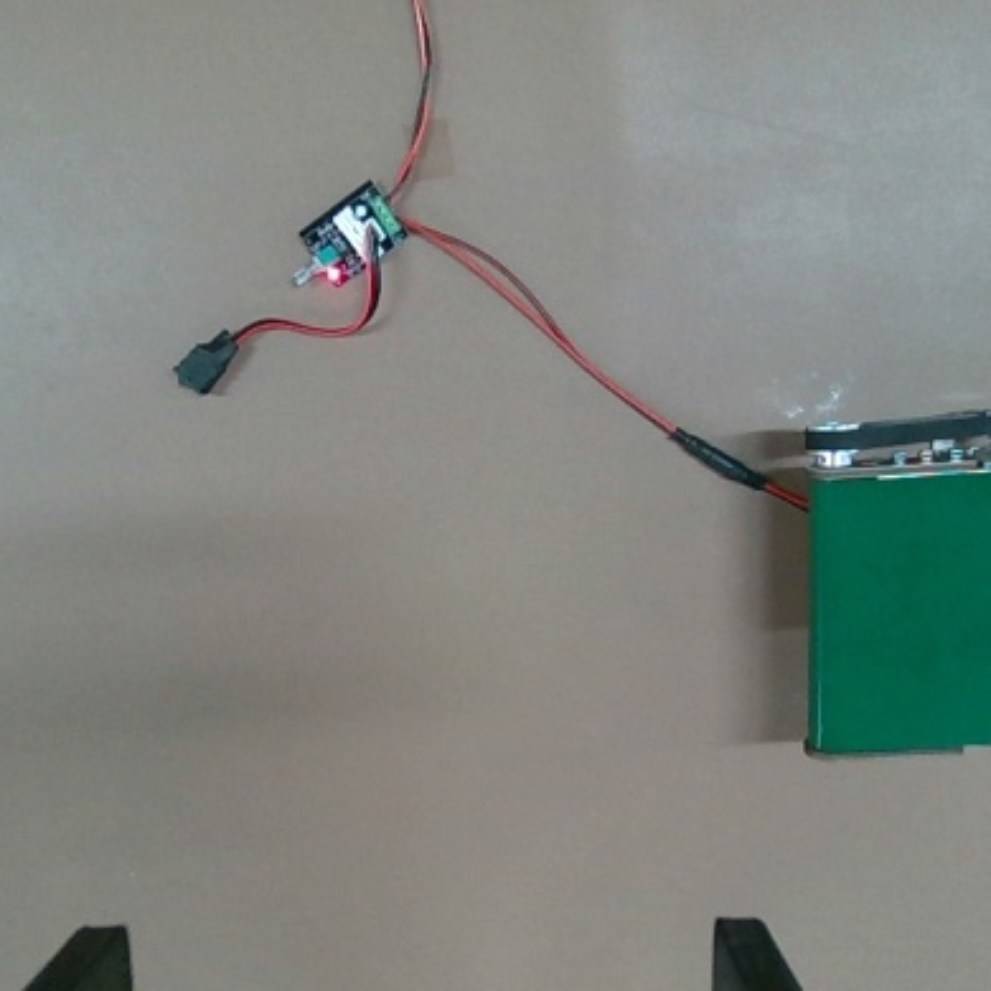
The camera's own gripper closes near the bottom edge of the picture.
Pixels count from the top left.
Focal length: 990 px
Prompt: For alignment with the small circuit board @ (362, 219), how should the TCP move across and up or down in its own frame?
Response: left by 59mm; up by 218mm

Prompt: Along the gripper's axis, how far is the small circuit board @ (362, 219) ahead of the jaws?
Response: 381mm

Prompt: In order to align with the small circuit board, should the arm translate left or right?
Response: left

